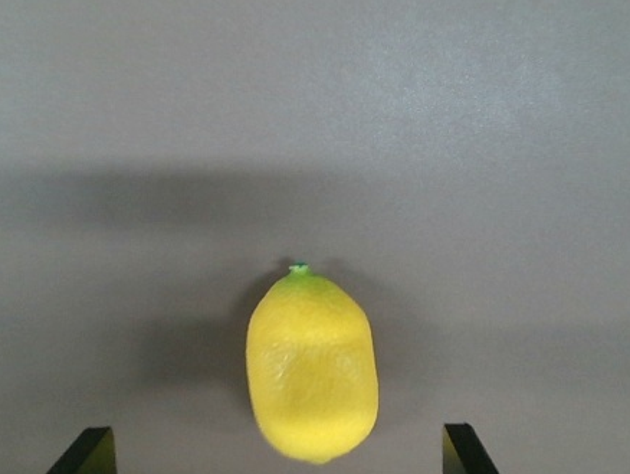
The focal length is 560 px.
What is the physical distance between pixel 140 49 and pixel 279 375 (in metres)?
0.167

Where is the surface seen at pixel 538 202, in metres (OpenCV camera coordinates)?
(0.111, -0.017, 0.275)

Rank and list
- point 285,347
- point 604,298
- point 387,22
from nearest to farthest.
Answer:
1. point 285,347
2. point 387,22
3. point 604,298

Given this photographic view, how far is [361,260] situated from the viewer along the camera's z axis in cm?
28.3

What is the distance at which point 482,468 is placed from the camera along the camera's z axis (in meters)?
0.123

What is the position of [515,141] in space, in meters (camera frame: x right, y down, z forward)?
(0.098, -0.046, 0.270)

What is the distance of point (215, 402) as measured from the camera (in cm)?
30.0

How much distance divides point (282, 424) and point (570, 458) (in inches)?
6.62

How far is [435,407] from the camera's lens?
297mm

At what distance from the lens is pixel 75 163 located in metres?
0.277

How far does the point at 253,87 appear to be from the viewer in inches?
10.55

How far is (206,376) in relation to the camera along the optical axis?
297 millimetres

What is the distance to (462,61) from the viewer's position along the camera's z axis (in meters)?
0.263

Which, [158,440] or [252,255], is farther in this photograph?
[158,440]

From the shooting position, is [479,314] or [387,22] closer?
[387,22]

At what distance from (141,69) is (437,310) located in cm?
19.0

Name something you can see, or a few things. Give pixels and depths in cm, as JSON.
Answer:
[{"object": "lemon", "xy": [311, 368], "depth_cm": 23.7}]

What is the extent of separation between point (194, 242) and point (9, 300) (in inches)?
4.12
